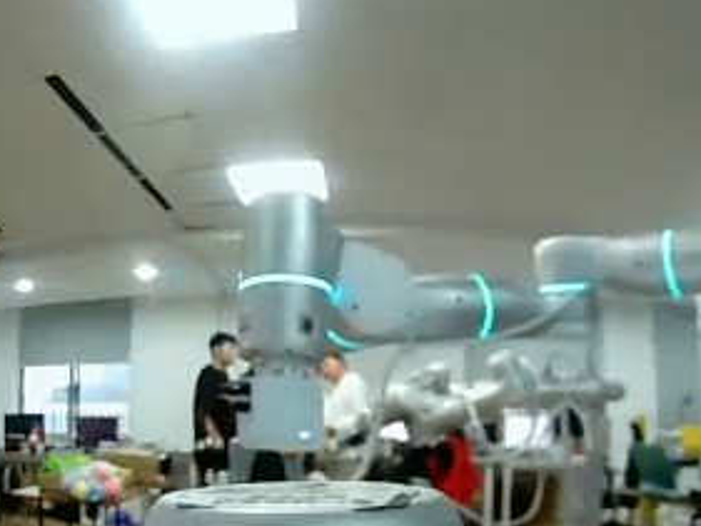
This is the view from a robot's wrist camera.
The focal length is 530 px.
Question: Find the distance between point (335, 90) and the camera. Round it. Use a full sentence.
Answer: Seen from the camera, point (335, 90) lies at a depth of 8 feet.

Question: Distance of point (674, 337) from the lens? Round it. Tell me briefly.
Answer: By my estimate, point (674, 337) is 15 feet from the camera.

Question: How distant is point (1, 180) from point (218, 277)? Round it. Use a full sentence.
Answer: The real-world distance between point (218, 277) and point (1, 180) is approximately 8 feet.

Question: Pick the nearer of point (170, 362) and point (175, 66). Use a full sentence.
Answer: Measured from the camera, the closer of point (170, 362) and point (175, 66) is point (175, 66).

